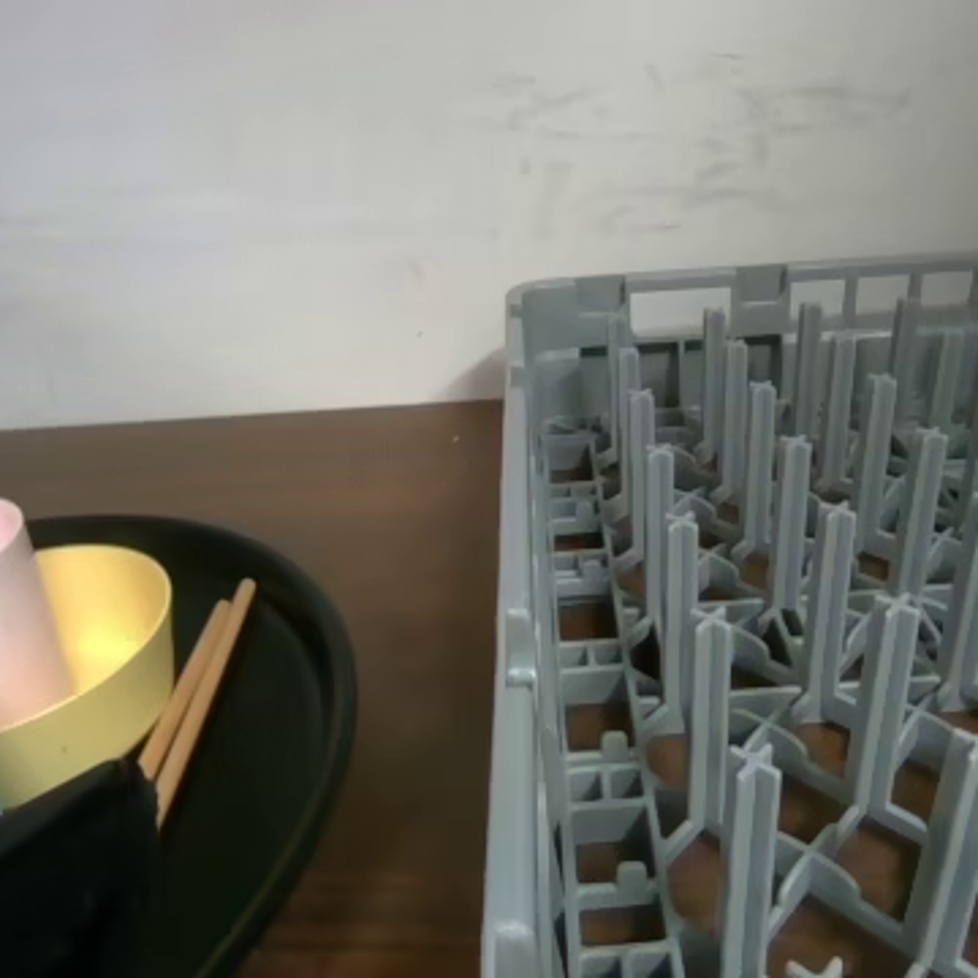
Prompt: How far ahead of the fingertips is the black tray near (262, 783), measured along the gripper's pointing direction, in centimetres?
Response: 17.4

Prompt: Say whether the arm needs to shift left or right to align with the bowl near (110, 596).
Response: left

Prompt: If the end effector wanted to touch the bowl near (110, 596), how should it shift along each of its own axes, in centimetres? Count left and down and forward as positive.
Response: +19.5, +12.4, +24.3

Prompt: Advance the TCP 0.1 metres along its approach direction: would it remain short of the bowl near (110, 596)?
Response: yep

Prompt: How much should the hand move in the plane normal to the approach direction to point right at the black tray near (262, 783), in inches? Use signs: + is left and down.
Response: +4.5, +6.3

